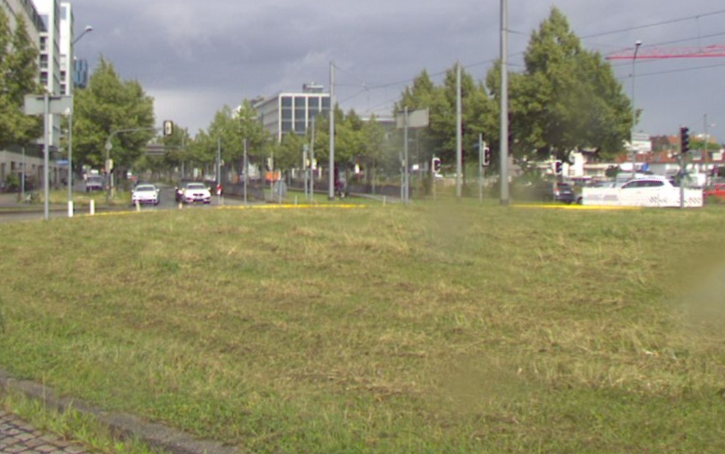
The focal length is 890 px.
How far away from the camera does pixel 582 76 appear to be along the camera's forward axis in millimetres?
71902

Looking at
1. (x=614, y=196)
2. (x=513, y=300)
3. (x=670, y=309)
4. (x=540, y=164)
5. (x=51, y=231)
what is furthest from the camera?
(x=540, y=164)

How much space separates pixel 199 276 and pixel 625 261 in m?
5.30

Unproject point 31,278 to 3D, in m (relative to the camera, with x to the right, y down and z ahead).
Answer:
(-3.90, 0.60, 10.20)

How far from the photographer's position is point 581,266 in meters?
11.2

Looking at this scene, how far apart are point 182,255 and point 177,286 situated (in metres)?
3.02

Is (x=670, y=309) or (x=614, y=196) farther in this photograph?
(x=614, y=196)

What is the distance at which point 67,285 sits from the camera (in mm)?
9613

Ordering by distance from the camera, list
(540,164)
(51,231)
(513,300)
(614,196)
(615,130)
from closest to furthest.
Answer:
(513,300) < (51,231) < (614,196) < (615,130) < (540,164)

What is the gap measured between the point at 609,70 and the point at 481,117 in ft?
45.0

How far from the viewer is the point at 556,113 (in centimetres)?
6896

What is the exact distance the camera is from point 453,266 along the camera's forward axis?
10861 mm

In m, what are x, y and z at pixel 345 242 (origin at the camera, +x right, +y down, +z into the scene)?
(-0.30, 0.22, 14.41)

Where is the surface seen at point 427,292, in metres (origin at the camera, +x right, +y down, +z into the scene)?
(0.60, 0.59, 8.86)

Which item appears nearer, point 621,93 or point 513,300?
point 513,300

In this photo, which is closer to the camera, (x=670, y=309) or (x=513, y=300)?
(x=670, y=309)

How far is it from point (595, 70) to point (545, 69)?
4.04 m

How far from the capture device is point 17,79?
46493 millimetres

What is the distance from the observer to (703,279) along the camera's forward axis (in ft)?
30.7

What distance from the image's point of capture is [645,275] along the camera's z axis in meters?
9.47

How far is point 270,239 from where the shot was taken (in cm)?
1520

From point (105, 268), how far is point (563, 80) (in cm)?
6265

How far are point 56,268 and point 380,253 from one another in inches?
180
